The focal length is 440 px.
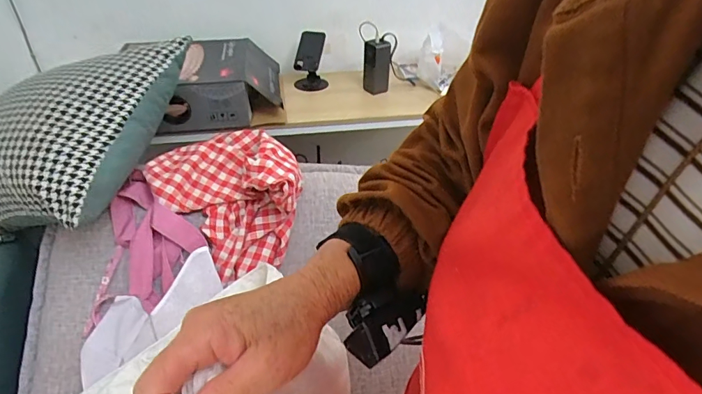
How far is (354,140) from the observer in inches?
53.26

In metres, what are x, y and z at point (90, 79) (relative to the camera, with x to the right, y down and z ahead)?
(-0.399, -0.181, 0.670)

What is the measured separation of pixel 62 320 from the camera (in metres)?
0.691

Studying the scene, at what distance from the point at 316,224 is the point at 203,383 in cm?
49.9

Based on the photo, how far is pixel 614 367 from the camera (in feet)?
0.511

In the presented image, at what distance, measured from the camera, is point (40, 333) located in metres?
0.711

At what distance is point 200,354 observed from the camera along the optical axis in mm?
260

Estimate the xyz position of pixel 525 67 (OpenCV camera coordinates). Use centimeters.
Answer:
(9.6, -7.1, 24.3)

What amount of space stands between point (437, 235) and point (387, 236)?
3.8 centimetres

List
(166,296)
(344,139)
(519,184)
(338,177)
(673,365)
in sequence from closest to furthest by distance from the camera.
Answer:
(673,365) < (519,184) < (166,296) < (338,177) < (344,139)

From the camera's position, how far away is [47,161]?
0.599m

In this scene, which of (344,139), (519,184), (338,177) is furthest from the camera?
(344,139)

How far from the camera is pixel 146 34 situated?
1.385 metres

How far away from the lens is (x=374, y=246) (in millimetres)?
335

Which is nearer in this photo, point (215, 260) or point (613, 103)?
point (613, 103)

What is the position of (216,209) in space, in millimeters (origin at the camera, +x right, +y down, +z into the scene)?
(-221, 21, 722)

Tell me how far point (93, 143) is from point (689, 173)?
2.240 ft

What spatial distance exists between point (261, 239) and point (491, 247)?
1.815ft

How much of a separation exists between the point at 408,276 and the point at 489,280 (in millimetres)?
138

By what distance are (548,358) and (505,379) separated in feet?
0.078

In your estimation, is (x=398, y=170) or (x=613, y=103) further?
(x=398, y=170)

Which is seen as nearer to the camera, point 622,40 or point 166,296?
point 622,40

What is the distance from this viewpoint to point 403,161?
1.211 feet
